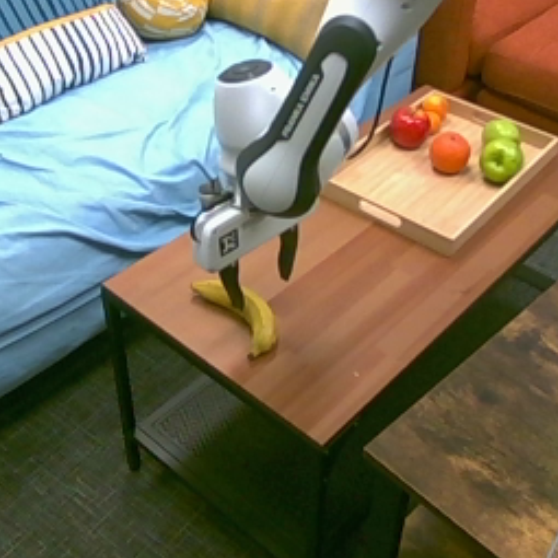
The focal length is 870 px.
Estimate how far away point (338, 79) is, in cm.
88.1
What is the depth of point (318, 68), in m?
0.883
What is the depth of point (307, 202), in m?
0.961
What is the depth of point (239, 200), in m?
1.101
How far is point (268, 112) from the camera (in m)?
1.037
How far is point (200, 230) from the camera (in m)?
1.090
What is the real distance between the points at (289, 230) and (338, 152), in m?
0.234
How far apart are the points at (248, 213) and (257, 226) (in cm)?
3.0
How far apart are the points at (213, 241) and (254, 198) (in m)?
0.144
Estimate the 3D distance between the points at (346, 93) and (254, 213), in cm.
29.8
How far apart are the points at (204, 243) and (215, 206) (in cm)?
4.9
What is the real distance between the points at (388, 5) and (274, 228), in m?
0.407
